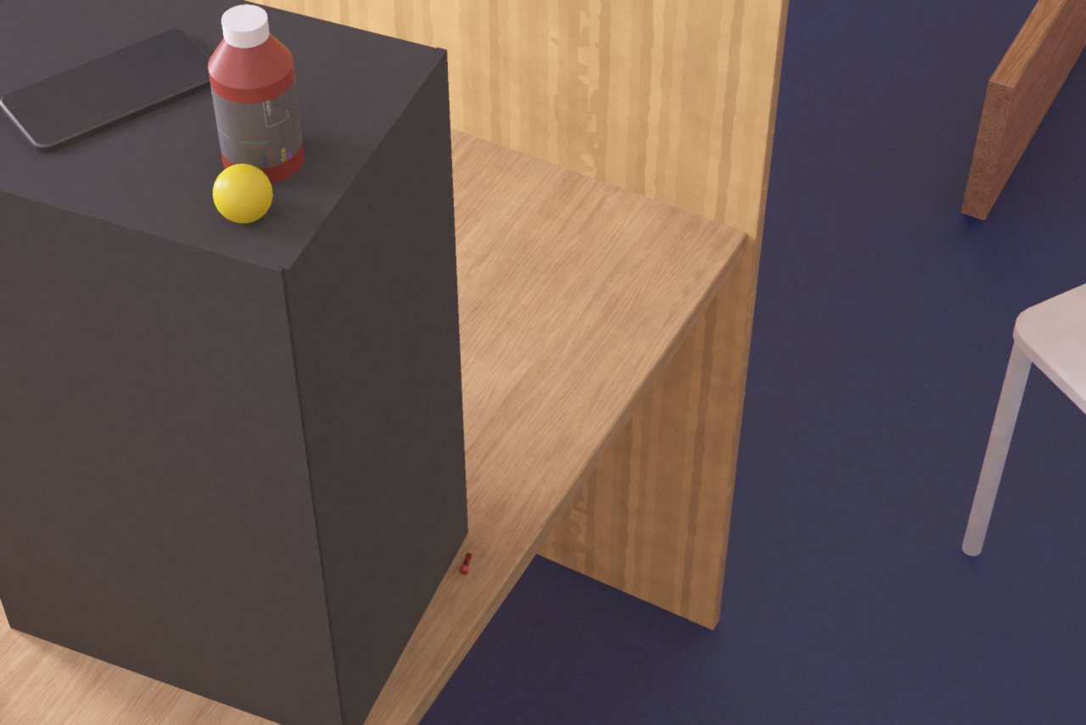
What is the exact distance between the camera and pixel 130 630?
168.3cm

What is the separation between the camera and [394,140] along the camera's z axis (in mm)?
1382

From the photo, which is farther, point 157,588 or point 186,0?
point 157,588

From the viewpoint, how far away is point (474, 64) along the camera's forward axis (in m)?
2.19

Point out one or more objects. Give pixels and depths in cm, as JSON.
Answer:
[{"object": "bottle", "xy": [255, 96], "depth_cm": 127.0}]

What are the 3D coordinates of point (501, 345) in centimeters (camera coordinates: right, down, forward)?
(-4.4, -1.8, 202.3)

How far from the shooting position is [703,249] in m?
2.13

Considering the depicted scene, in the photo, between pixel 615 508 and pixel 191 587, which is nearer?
pixel 191 587

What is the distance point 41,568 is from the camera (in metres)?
1.67

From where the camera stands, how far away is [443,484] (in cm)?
172.6

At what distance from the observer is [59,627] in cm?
173.1

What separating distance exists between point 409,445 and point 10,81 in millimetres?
441

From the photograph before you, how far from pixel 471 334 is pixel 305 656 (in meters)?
0.53

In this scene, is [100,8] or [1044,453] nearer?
[100,8]

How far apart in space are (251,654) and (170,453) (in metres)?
0.25

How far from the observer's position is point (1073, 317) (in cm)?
246.2

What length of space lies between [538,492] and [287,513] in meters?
0.46

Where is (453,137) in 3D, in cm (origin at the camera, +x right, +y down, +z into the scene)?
(-10.6, -26.6, 226.2)
